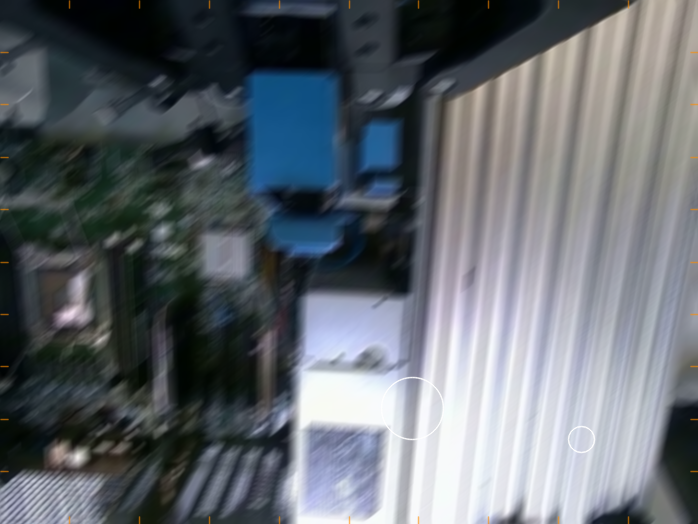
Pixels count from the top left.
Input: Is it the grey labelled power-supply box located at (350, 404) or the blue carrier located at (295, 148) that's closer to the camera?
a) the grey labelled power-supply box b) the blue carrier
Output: b
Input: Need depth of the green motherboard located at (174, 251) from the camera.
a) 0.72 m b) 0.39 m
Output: b
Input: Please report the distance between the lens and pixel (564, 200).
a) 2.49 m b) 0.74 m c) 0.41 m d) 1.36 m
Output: c
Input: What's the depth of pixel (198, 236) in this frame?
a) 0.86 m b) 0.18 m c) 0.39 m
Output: c
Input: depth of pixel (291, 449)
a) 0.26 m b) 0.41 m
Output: b
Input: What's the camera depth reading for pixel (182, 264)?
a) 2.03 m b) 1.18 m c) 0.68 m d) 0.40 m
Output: d
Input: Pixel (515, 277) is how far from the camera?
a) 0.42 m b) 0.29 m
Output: a
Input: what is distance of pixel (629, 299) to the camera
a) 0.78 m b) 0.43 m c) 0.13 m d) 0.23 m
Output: b
